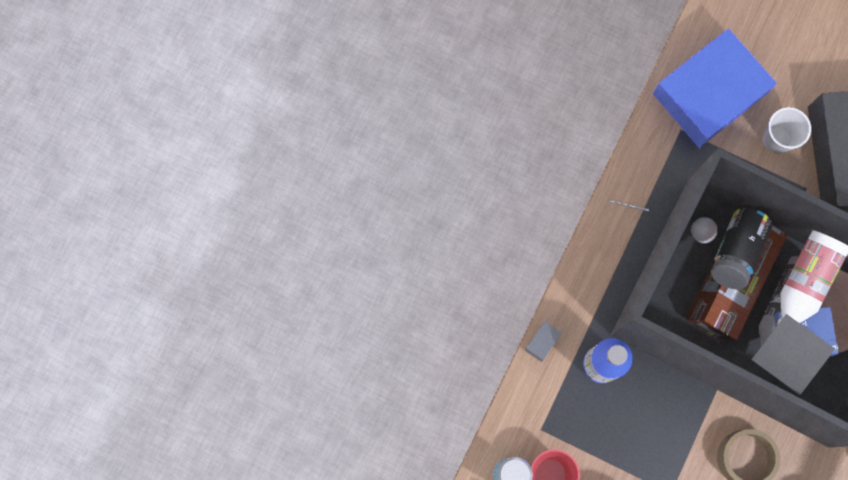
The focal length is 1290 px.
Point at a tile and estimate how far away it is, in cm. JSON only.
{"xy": [793, 354], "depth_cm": 198.9}
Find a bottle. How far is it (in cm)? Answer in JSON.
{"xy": [812, 276], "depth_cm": 198.1}
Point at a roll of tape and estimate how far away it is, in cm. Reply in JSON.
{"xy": [766, 443], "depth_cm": 209.9}
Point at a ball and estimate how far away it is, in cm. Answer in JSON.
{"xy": [704, 230], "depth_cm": 214.3}
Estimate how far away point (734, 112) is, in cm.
216.0
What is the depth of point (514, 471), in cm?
198.4
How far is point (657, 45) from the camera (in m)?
3.11
